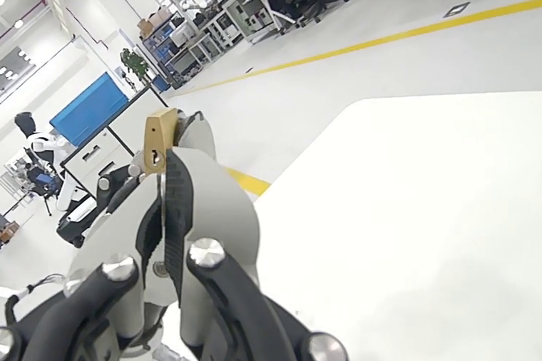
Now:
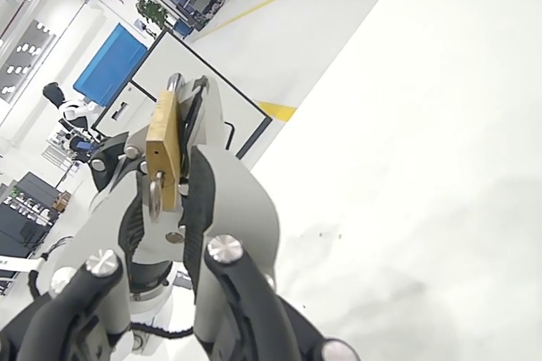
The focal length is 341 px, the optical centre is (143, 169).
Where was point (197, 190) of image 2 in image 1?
moved
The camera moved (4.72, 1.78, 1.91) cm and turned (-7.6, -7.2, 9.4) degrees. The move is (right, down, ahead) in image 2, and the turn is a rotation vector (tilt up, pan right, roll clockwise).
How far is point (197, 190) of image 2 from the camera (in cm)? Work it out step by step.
Same point in image 1: it moved, so can't triangulate
Depth ≈ 12.2 cm
